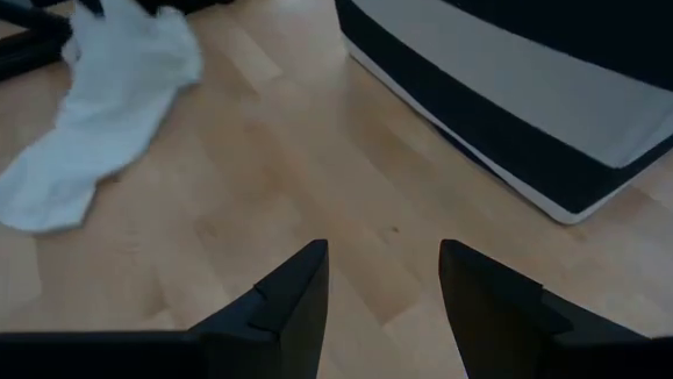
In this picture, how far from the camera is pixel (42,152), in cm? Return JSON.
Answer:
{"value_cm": 41.9}
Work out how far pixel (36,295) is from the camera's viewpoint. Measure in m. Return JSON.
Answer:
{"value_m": 0.322}
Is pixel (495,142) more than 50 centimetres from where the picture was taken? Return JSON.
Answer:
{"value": false}
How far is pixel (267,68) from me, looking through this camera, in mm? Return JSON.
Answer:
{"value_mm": 486}
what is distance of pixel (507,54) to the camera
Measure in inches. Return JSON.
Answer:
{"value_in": 9.3}
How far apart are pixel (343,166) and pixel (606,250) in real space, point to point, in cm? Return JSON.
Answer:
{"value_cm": 23.7}
